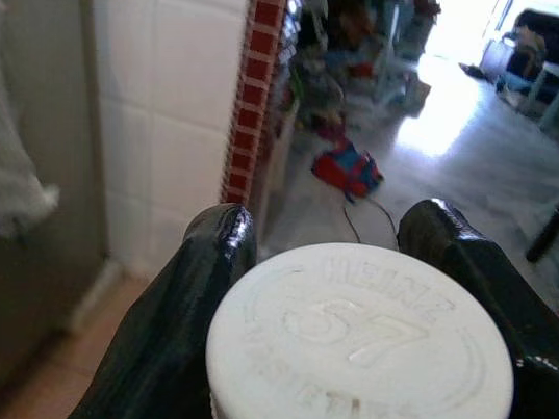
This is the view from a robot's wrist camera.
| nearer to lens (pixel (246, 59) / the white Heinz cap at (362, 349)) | the white Heinz cap at (362, 349) |
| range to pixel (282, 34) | 0.76 m |
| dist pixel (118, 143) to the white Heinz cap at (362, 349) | 0.95 m |
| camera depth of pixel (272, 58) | 0.76 m |
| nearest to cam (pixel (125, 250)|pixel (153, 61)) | pixel (153, 61) |
